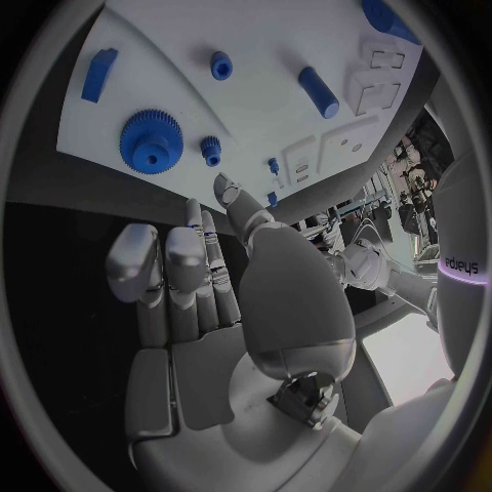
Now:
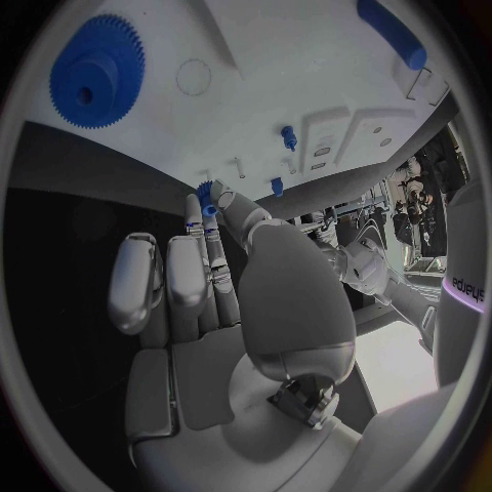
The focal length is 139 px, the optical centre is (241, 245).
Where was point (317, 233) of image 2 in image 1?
[323, 235]
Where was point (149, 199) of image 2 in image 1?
[173, 217]
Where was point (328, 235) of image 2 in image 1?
[333, 236]
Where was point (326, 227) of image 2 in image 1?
[331, 228]
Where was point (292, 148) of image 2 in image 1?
[276, 173]
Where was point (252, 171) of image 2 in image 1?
[251, 190]
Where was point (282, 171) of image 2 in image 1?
[274, 187]
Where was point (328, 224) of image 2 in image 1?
[332, 226]
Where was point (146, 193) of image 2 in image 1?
[171, 213]
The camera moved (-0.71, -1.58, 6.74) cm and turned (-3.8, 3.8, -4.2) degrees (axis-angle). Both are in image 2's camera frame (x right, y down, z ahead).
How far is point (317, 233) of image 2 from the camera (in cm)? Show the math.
Match in image 1: (323, 235)
Lens distortion: too large to triangulate
Depth by eye ~ 155.5 cm
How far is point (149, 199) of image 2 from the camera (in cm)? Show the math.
Match in image 1: (173, 217)
Lens distortion: too large to triangulate
Depth by eye ~ 19.8 cm
